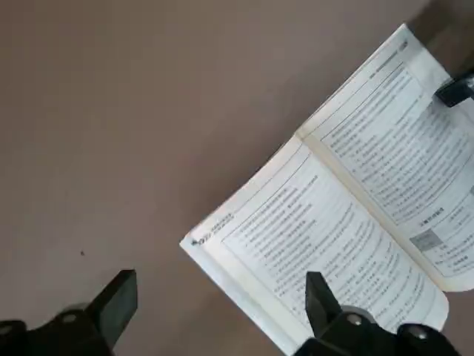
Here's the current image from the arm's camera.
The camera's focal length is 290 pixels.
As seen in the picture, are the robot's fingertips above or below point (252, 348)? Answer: above
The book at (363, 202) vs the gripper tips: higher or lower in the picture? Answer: higher
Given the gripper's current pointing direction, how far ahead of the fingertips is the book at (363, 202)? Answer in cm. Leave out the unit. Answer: 14.3
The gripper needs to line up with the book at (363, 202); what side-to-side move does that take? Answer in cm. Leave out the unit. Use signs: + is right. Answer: 13.4
